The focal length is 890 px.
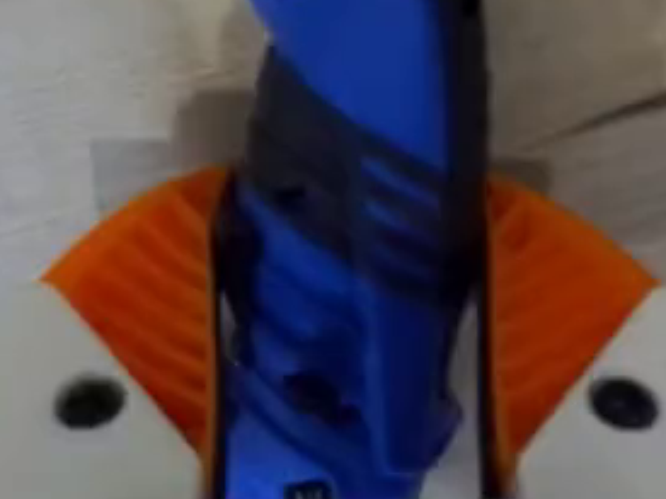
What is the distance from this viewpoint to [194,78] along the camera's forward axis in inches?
7.13

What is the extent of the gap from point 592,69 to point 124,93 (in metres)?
0.10

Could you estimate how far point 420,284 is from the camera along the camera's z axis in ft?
0.56

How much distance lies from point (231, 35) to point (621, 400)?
0.334 ft

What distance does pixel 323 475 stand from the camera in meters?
0.19

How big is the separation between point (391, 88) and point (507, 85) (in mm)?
34

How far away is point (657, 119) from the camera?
188 mm

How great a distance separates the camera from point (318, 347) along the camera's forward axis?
0.587 feet

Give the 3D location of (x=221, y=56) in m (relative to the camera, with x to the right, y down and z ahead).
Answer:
(-0.023, -0.039, 0.179)

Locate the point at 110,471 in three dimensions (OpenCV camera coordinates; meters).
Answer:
(-0.028, 0.027, 0.112)

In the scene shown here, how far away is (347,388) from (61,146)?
0.08 meters

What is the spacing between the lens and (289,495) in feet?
0.62

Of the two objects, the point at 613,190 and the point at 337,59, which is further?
the point at 613,190

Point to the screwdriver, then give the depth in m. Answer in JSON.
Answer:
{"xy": [359, 71], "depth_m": 0.162}

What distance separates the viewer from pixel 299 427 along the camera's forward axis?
0.18m

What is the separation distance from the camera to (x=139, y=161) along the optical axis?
0.19m
